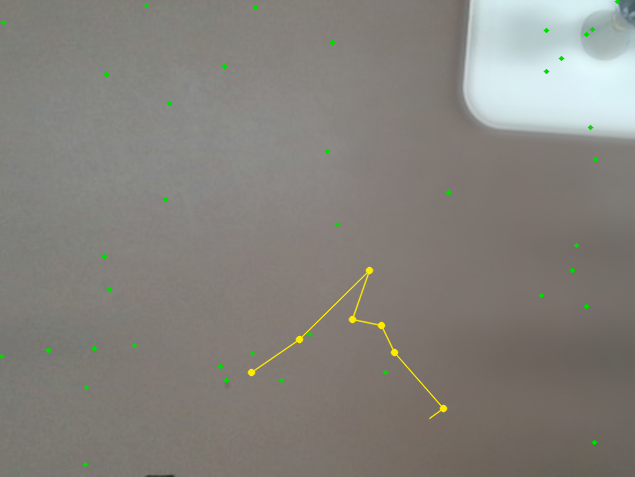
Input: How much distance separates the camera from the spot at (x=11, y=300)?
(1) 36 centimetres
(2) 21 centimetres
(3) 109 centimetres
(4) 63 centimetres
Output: 4
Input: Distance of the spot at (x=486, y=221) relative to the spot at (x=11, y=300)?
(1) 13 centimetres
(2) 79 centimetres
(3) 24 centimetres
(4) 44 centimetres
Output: 4
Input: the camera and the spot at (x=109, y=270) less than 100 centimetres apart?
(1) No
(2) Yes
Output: 2
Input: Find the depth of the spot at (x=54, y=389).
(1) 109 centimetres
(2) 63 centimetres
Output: 2
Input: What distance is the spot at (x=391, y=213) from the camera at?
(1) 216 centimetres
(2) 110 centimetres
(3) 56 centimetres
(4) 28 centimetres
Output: 3
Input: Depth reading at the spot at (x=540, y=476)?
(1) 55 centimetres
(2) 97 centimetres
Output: 1
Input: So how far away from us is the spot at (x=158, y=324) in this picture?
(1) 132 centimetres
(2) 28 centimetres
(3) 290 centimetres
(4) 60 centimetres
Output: 4
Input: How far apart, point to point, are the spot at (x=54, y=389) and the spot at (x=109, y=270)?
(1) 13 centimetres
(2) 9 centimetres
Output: 1
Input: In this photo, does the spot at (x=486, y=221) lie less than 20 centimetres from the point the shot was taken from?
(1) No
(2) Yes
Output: 1
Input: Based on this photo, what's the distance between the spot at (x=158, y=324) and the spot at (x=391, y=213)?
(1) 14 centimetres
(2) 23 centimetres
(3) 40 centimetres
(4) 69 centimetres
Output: 2
